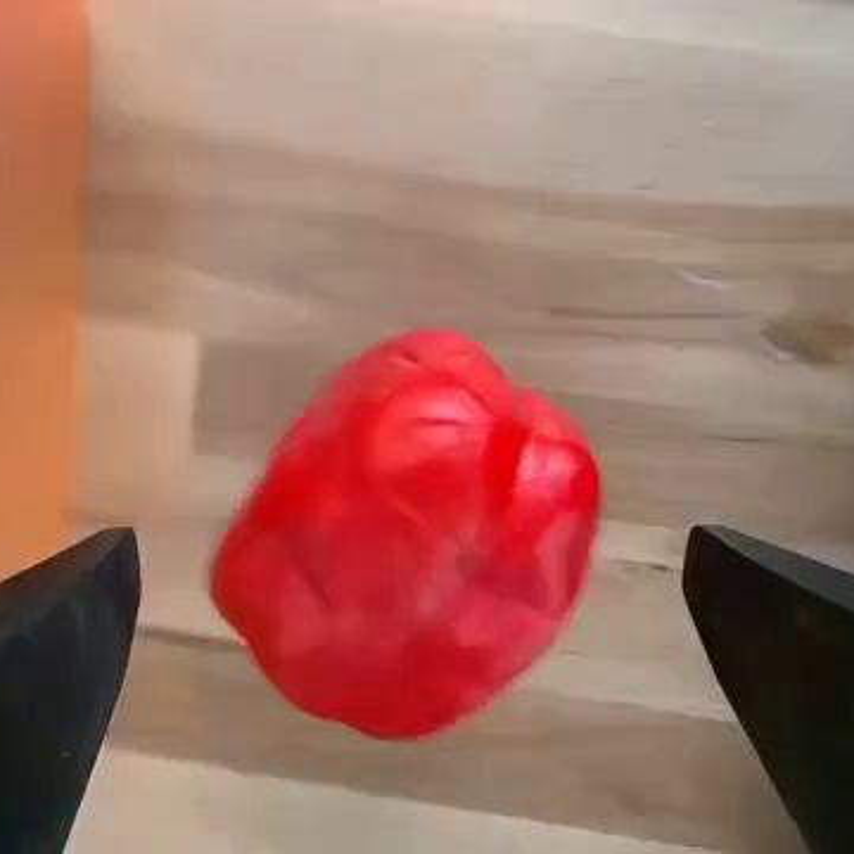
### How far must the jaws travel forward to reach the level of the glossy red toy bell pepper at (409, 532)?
About 3.1 centimetres, forward only.

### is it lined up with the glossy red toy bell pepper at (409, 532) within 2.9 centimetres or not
Yep.

